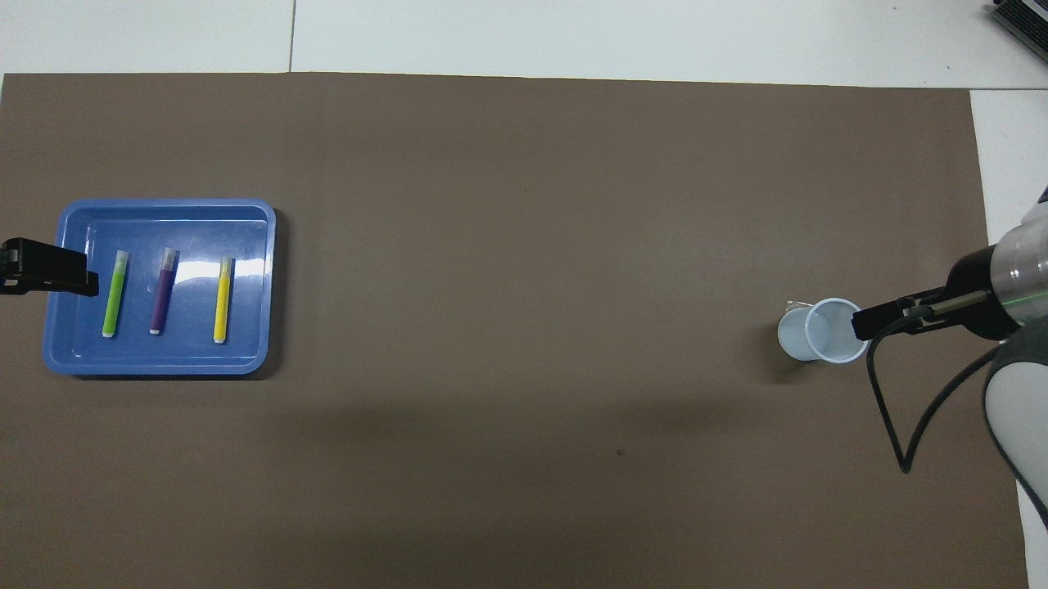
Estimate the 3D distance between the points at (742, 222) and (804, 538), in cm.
48.9
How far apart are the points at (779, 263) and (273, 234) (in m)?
0.794
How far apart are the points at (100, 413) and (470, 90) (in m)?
0.761
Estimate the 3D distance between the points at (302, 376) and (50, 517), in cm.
40.8
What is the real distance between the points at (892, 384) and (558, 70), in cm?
73.0
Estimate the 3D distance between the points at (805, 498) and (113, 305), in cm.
109.1
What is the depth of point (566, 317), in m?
0.882
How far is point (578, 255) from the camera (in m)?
0.893
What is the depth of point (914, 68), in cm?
93.7
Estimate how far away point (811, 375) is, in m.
0.866
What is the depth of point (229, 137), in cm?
91.5
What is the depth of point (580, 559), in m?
0.824
